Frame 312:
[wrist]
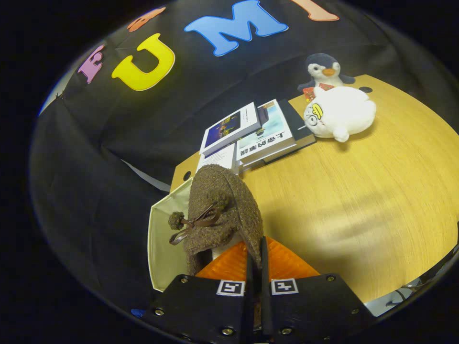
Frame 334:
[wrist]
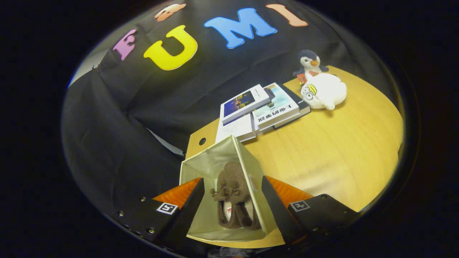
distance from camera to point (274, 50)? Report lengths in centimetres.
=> 48 centimeters.
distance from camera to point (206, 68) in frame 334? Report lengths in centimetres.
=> 57 centimeters.
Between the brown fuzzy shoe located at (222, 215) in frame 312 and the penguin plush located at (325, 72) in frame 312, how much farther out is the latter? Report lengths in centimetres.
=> 14 centimeters.
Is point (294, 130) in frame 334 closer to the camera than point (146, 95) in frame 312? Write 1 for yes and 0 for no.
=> 1
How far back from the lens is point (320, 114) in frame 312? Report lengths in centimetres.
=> 31 centimeters.
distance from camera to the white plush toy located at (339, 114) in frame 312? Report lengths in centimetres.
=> 27 centimeters.
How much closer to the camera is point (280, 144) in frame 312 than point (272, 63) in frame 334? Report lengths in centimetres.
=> 19 centimeters.
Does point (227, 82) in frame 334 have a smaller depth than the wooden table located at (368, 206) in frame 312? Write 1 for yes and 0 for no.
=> 0
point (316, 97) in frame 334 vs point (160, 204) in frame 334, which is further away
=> Point (316, 97) in frame 334.
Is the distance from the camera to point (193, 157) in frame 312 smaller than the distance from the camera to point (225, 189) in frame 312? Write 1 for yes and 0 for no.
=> 0
